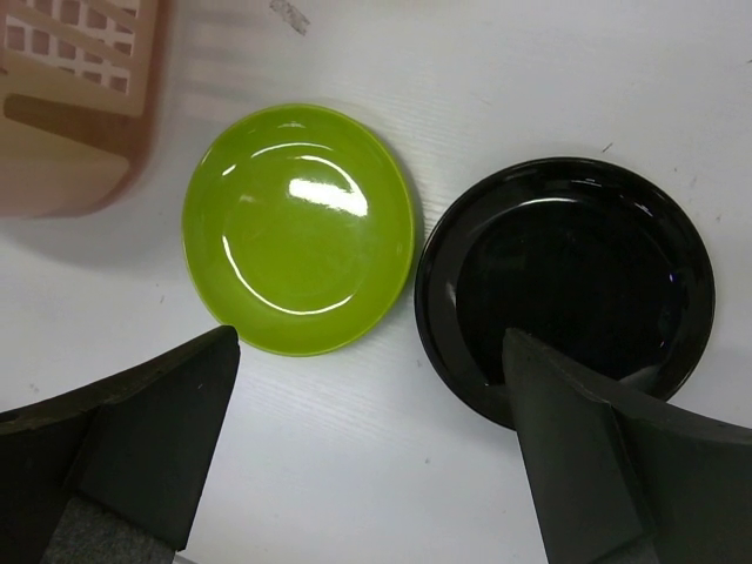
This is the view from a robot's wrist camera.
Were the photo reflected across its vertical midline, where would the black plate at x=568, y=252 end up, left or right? left
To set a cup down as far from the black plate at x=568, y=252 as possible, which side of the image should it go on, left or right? left
